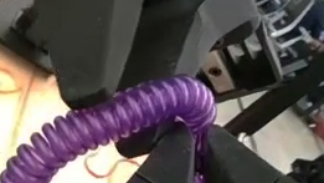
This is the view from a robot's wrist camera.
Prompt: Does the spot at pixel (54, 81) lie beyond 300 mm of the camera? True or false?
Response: true

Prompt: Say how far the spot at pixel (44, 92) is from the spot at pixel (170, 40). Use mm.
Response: around 456 mm

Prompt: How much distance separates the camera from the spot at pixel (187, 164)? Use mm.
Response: around 80 mm

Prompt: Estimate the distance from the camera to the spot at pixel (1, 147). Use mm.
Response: around 446 mm

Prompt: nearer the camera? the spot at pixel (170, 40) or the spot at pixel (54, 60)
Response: the spot at pixel (54, 60)

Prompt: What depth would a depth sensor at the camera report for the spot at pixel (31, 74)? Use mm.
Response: around 560 mm

